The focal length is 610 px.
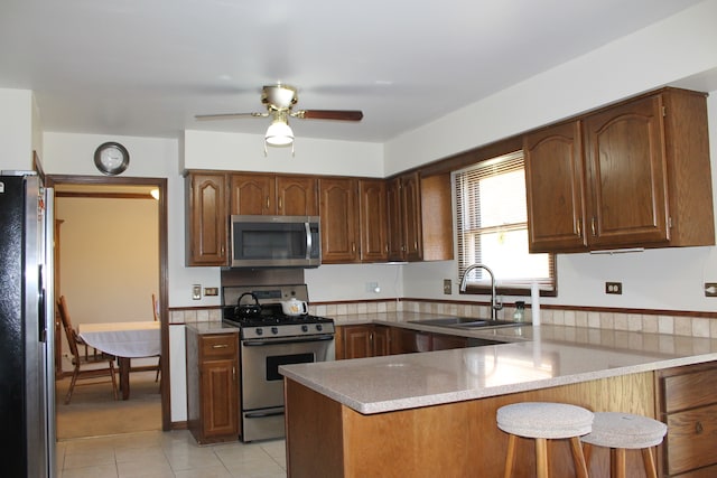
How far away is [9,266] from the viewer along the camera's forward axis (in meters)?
2.80

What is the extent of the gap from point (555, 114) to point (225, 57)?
187cm

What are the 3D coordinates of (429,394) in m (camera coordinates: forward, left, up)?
(1.98, -0.23, -0.50)

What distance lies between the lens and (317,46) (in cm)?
312

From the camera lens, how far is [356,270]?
565cm

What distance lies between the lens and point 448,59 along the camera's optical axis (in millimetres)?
3373

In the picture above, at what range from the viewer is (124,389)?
6.38 metres

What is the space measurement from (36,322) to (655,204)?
9.75ft

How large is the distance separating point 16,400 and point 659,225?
3112 mm

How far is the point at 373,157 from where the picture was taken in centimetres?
544

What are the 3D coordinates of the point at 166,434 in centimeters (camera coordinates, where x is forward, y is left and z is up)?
(488, 153, -156)

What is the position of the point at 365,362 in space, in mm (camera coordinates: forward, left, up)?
(2676, -32, -538)

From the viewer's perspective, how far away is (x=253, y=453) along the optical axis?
14.0 feet

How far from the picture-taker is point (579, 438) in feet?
7.41

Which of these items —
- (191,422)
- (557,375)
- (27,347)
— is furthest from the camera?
(191,422)

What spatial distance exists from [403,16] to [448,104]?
4.94ft

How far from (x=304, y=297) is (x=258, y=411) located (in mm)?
1173

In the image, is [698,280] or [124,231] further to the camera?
[124,231]

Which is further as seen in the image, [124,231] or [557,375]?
[124,231]

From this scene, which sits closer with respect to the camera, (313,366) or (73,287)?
(313,366)

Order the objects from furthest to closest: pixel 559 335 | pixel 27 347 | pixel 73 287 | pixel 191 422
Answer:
pixel 73 287, pixel 191 422, pixel 559 335, pixel 27 347

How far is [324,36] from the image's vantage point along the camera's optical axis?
3.00 meters

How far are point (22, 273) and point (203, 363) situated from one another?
1.86 m
